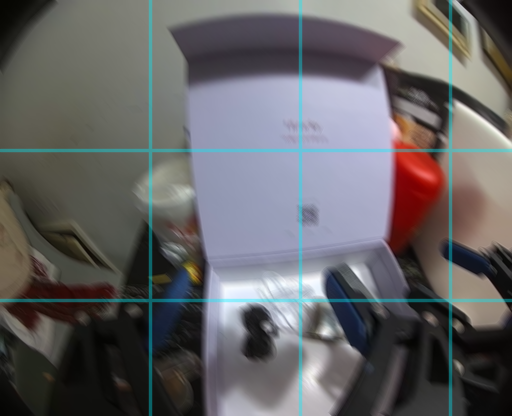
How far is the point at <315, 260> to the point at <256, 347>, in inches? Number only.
4.8
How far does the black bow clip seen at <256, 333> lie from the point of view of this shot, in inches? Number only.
6.9
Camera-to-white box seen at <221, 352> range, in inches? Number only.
7.2
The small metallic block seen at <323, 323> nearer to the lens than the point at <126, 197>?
Yes
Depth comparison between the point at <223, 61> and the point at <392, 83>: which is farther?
point at <392, 83>
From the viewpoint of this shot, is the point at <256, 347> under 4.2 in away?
No
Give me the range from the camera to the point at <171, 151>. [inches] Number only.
14.3
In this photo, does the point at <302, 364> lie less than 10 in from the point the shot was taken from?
Yes
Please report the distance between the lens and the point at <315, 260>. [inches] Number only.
8.7
